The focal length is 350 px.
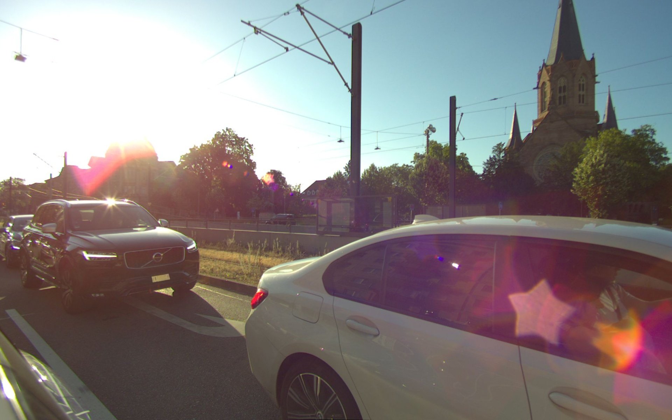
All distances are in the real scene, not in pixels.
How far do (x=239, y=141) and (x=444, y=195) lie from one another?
53440 mm

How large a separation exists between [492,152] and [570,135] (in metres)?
21.6

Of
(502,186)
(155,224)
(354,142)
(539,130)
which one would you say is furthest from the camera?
(539,130)

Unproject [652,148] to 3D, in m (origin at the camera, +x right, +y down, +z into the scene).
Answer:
(44.10, -8.04, 47.92)

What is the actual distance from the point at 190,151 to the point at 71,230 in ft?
256

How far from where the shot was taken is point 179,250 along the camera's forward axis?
576 centimetres

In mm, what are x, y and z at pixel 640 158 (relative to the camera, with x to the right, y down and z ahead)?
(42618, -6747, 48008)

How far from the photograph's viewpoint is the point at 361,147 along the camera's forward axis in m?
11.2

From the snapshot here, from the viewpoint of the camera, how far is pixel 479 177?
6723cm

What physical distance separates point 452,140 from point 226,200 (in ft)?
216

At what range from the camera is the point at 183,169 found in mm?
79831

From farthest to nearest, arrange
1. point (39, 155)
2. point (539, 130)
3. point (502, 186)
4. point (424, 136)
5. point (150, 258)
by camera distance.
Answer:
point (539, 130) → point (502, 186) → point (424, 136) → point (39, 155) → point (150, 258)

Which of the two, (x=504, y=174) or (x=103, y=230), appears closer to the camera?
(x=103, y=230)

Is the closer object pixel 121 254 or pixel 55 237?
pixel 121 254

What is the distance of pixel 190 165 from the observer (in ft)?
253

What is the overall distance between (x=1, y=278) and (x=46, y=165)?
32.7 metres

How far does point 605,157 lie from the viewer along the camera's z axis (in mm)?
26068

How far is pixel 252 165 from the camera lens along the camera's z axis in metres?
77.6

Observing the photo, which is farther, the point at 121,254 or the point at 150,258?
the point at 150,258

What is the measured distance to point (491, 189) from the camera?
6190cm

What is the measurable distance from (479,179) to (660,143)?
83.5ft

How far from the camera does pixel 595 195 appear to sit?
26.5 metres

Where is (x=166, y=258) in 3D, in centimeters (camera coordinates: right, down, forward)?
(-265, 78, 565)
